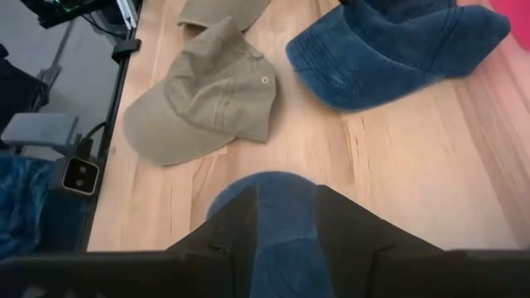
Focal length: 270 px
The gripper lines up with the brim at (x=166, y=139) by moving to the left.
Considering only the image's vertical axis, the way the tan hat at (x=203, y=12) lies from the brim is up.
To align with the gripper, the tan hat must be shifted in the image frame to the right.
